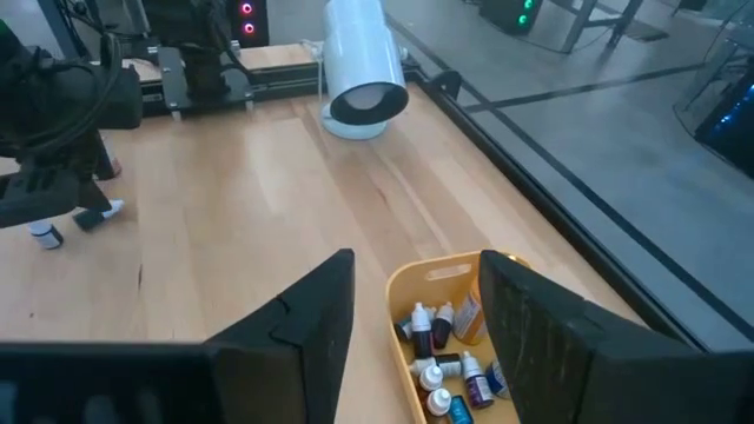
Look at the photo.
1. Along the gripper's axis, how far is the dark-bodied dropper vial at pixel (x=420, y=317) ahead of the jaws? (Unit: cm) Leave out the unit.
19.7
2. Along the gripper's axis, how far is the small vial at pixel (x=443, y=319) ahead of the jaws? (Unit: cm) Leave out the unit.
21.3
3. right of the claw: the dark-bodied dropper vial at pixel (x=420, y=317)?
Yep.
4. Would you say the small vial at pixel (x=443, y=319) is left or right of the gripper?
right
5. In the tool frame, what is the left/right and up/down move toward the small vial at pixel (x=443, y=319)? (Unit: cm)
right: 5.5, down: 17.3
